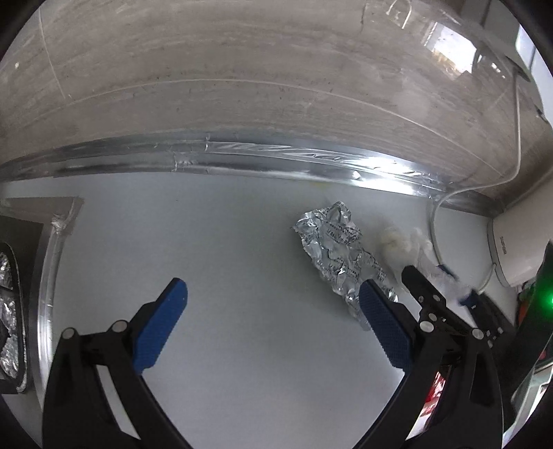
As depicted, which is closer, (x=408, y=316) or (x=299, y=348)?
(x=408, y=316)

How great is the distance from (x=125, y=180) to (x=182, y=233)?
0.099 m

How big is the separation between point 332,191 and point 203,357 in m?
0.197

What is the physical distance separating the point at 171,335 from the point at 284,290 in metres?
0.100

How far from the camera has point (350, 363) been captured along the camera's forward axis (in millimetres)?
146

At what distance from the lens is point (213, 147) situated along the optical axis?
0.192m

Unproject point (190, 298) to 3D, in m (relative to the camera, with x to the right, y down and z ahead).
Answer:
(-0.065, 0.058, 0.153)

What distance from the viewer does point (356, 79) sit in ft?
0.412

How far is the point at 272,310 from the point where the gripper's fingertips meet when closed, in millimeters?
43

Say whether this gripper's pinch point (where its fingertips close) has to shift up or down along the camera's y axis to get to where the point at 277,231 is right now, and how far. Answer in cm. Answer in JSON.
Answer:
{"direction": "up", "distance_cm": 2.9}

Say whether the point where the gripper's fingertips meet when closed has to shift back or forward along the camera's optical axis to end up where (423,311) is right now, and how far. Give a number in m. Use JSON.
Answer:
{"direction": "back", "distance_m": 0.025}

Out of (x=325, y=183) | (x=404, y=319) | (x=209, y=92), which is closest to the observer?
(x=404, y=319)

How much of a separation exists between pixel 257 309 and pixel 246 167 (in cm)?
13.3

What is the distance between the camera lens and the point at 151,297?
0.147m

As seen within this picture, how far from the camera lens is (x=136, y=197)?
18.2cm

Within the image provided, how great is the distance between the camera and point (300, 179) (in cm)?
21.4

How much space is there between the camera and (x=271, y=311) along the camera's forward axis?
0.521ft

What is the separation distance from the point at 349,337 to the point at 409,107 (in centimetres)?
21.0

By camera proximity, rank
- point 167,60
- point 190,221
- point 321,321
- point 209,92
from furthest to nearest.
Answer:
1. point 190,221
2. point 321,321
3. point 209,92
4. point 167,60

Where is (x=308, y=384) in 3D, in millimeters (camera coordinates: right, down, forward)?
(28, 129, 135)

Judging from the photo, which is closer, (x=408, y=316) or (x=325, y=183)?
(x=408, y=316)

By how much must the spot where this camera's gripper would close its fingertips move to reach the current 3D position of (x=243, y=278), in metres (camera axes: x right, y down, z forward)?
(-0.023, 0.009, 0.036)

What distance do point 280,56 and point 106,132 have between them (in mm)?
188

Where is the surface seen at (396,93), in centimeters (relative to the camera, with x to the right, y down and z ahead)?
(10.3, -10.9, 12.9)

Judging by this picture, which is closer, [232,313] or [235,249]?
[232,313]

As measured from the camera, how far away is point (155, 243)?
0.166 metres

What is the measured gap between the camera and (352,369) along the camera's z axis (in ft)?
0.470
